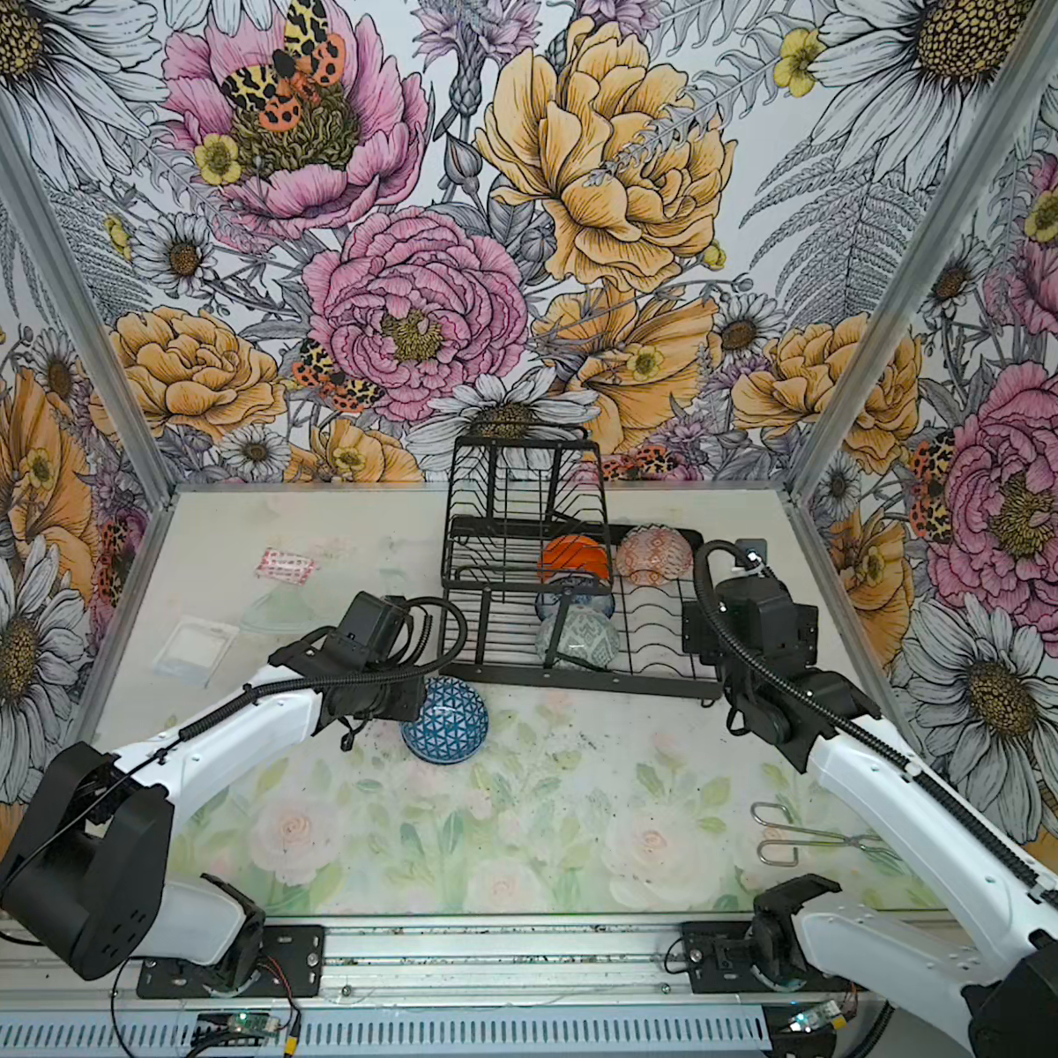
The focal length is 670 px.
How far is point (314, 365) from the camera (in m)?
1.081
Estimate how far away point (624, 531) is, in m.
1.066
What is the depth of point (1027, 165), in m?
0.784
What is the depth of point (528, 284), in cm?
98.3
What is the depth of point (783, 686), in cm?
53.6
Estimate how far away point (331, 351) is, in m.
1.061
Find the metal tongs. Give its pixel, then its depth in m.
(754, 806), 0.868 m
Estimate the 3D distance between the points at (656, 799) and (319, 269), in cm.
86.5
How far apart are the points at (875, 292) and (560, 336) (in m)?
0.463
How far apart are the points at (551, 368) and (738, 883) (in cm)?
77.4
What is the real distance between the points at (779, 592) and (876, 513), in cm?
60.3
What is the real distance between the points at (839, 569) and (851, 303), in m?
0.444
